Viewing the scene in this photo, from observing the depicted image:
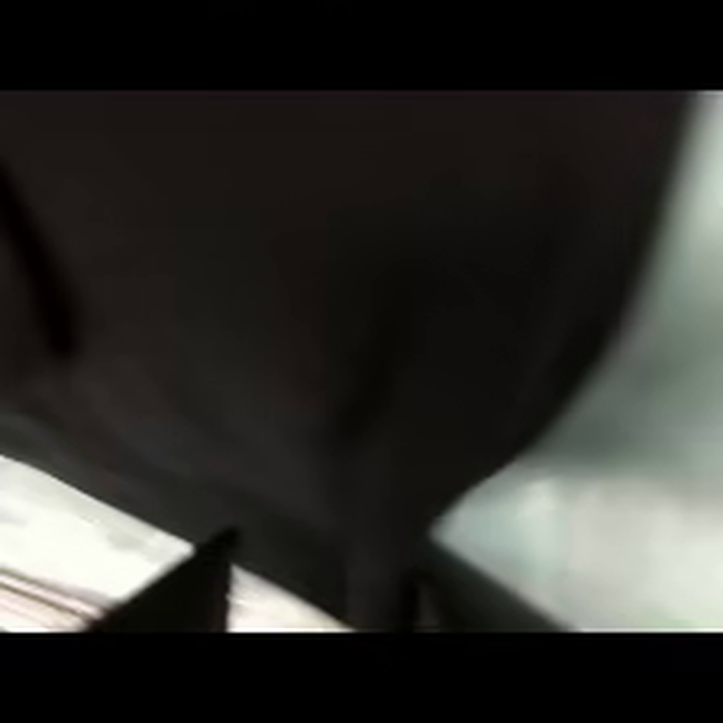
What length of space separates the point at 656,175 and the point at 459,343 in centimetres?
4.1

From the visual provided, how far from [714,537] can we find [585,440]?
0.03 meters

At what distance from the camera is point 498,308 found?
11.3 cm

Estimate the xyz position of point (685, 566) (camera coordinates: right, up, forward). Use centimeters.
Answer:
(7.3, -3.2, 14.5)

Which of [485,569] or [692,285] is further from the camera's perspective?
[485,569]

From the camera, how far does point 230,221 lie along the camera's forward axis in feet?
0.42

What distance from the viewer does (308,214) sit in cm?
11.9

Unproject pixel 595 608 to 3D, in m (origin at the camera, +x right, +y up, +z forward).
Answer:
(0.065, -0.048, 0.170)

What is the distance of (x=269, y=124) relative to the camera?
11.0 cm

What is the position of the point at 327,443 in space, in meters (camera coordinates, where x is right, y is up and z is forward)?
(0.003, -0.009, 0.162)

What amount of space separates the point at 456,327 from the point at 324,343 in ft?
0.09

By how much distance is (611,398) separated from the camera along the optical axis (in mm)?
117

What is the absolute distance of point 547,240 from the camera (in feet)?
0.33

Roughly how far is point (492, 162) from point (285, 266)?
4.4cm

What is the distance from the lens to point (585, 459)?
0.433 ft

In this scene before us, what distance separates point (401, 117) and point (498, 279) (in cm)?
2.7

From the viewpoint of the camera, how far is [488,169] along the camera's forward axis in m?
0.10

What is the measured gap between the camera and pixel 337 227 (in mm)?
118

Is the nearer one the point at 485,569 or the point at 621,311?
the point at 621,311

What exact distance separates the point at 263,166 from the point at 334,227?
15 mm
